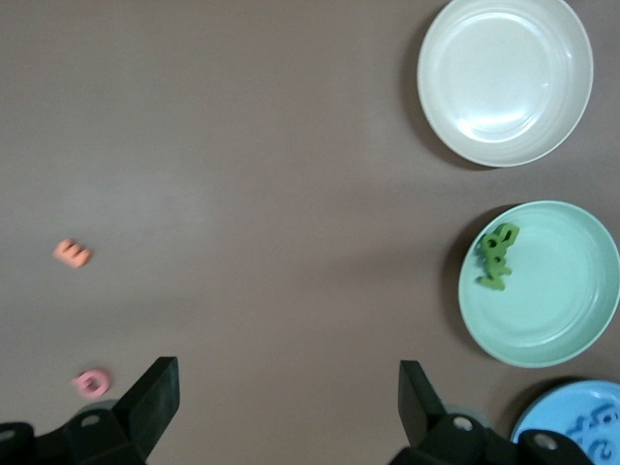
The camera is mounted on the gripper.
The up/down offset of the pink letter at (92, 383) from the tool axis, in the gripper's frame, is 14cm down.
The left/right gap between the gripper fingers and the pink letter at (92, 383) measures 25cm to the left.
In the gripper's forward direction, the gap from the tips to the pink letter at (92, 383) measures 27cm.
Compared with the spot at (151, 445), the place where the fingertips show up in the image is higher.
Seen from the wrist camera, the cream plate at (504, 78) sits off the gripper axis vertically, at 22cm up.
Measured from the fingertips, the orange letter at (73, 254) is 37cm away.
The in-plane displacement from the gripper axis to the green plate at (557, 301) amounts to 31cm to the right and 4cm down.
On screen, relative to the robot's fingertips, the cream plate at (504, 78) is higher.
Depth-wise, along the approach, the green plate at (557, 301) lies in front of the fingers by 29cm.
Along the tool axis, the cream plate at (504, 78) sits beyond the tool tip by 29cm.
